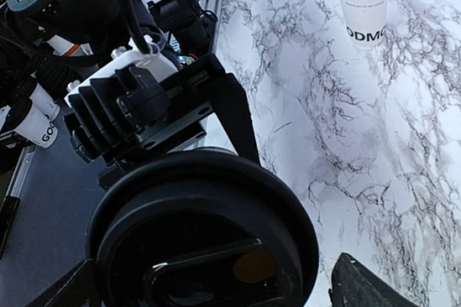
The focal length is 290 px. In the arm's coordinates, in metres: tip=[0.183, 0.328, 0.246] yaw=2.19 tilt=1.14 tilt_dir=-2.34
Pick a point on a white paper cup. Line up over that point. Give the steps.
White paper cup: at (365, 9)
Going straight down, the gripper lands at: (217, 278)
Error right in the image ≈ 0.179 m
Error up in the image ≈ 0.337 m
Image right, in the arm's axes = (cos(yaw), sin(yaw)) = (cos(2.19), sin(2.19)) = (-0.580, 0.814)
Image up, in the arm's axes = (-sin(yaw), cos(yaw)) = (-0.814, -0.580)
Move = error right * image right + error up * image up = 0.179 * (-0.580, 0.814) + 0.337 * (-0.814, -0.580) = (-0.378, -0.050) m
New position = tip + move = (0.183, 0.328) + (-0.378, -0.050) = (-0.195, 0.278) m
Distance to move = sqrt((-0.378)^2 + (-0.050)^2) = 0.381 m
Lined up already (within 0.02 m)? 0.381 >= 0.02, so no
